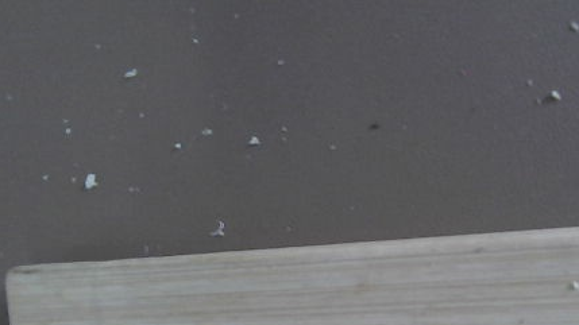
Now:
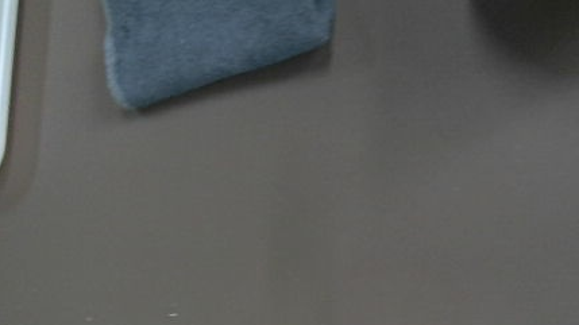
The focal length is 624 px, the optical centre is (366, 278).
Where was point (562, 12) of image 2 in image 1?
out of view
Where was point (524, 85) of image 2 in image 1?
out of view
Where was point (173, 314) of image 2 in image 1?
out of view
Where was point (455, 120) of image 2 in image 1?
out of view
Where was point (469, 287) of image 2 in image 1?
out of view
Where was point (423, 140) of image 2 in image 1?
out of view
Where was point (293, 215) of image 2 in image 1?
out of view
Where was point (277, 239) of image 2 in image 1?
out of view
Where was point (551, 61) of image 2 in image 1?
out of view
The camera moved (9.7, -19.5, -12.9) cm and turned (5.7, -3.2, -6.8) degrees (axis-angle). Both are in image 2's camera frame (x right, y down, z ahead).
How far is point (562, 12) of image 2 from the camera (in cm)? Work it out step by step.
Match in image 1: out of view, so can't triangulate
Estimated depth ≈ 27.7 cm
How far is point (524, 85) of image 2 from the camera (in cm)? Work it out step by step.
Match in image 1: out of view, so can't triangulate
Estimated depth ≈ 28.0 cm
